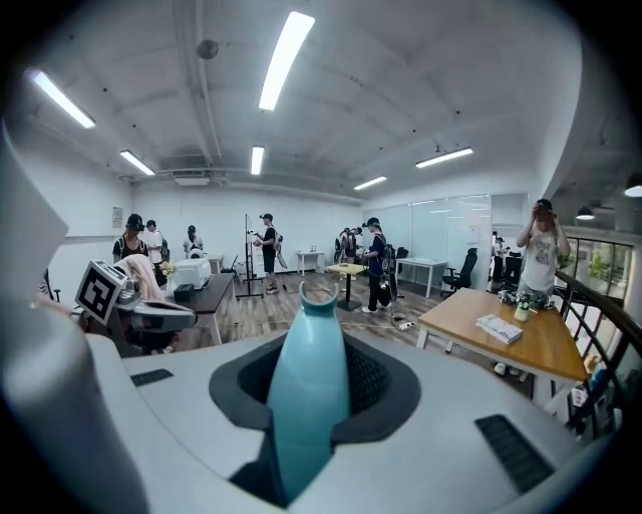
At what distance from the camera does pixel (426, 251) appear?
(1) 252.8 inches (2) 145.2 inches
(2)
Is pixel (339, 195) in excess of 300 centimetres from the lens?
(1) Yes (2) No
(1)
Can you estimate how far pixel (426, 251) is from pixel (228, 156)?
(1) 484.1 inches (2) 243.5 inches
(2)
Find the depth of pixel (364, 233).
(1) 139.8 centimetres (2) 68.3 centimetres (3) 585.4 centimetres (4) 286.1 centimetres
(3)
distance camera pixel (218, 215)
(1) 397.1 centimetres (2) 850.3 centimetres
(1)
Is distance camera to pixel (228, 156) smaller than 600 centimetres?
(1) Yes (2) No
(1)
